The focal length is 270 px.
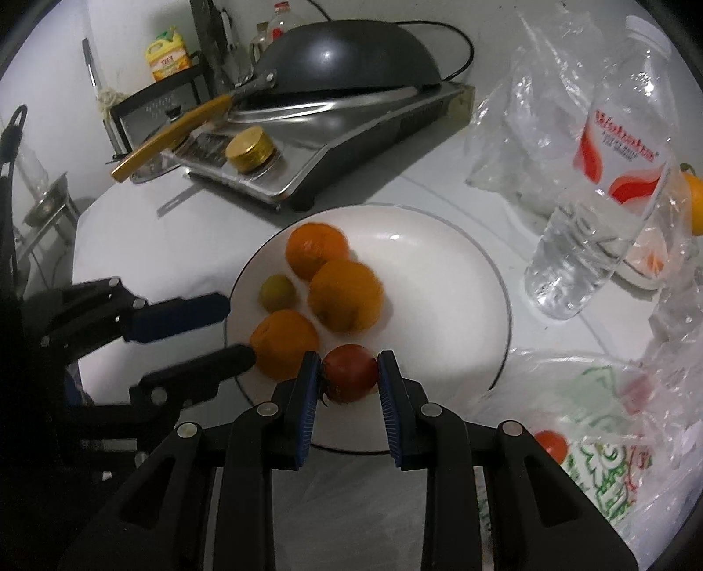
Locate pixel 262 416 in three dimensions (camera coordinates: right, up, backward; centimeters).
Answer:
(-2.6, -4.0, -7.4)

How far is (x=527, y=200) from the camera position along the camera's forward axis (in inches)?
9.18

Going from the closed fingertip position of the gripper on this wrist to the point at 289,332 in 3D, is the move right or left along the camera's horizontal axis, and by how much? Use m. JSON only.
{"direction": "left", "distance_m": 0.031}

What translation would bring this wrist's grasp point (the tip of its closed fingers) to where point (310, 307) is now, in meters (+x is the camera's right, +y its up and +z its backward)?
(-0.023, 0.025, -0.026)

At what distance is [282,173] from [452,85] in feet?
1.215

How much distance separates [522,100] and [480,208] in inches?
4.86

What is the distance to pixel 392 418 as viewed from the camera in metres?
0.083

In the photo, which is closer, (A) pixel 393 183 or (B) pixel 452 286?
(B) pixel 452 286

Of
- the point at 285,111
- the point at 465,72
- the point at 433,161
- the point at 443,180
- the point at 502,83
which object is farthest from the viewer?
the point at 465,72

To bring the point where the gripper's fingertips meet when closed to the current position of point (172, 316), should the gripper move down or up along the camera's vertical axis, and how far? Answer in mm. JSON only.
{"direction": "up", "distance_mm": 22}

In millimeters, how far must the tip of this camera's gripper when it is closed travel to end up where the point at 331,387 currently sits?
22

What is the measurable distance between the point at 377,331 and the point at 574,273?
0.142 metres

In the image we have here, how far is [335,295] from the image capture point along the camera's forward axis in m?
0.143

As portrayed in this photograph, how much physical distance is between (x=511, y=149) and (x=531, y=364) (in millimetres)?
201

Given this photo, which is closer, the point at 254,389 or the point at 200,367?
the point at 200,367

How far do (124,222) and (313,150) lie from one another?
381mm

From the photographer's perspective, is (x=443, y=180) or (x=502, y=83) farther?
(x=443, y=180)

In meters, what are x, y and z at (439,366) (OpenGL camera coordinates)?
(0.055, -0.047, -0.150)

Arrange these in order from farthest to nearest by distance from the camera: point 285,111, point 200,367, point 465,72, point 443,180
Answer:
point 465,72, point 443,180, point 285,111, point 200,367

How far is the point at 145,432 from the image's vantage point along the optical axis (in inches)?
2.53

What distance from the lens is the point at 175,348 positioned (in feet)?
0.602

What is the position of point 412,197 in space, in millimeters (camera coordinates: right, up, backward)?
(67, 92, -263)

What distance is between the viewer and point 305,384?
0.093 meters

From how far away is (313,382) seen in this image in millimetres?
99

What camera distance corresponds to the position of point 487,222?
0.234m

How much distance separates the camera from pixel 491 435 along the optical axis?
66 mm

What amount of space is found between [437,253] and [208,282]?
0.642 feet
